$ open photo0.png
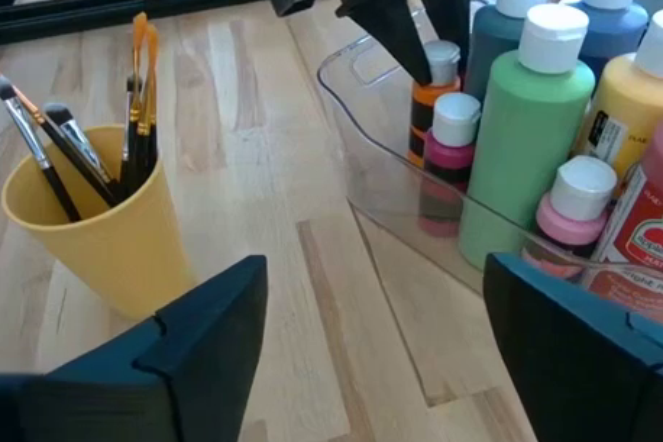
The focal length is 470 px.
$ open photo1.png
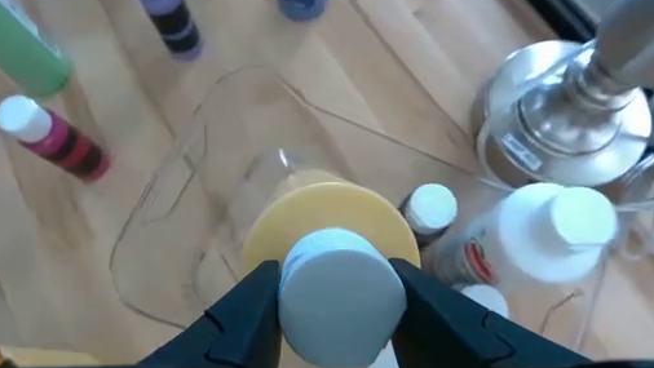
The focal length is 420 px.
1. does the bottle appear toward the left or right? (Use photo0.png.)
Right
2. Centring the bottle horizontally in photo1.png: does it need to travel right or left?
Right
